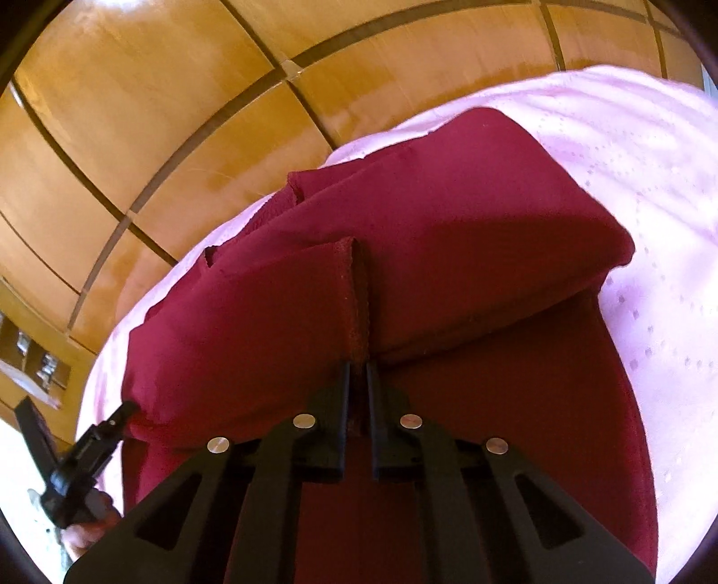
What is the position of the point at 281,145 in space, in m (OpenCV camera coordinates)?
(-0.112, -0.224, 0.348)

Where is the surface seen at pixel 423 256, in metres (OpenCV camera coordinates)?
(0.031, -0.021, 0.131)

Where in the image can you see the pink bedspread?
(650, 179)

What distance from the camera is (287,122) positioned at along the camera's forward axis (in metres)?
0.32

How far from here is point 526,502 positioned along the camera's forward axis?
4.9cm

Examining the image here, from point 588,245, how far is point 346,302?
4.63 inches

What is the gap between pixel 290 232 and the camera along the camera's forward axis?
184 millimetres

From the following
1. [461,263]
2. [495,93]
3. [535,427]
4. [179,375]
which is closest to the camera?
[535,427]

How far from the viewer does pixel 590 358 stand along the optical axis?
0.271ft

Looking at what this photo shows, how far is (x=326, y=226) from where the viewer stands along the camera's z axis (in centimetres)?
17.2

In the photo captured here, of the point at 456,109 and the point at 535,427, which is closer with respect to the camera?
the point at 535,427

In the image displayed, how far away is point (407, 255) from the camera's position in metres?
0.14

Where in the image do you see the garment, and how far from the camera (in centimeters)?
(448, 224), 13.0 centimeters

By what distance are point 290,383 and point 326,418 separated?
6.1cm

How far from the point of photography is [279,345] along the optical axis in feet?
0.48

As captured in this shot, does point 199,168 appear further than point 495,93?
Yes

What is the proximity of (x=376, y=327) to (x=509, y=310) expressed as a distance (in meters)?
0.06

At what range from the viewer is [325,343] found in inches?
5.33

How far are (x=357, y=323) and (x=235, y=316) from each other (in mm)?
91
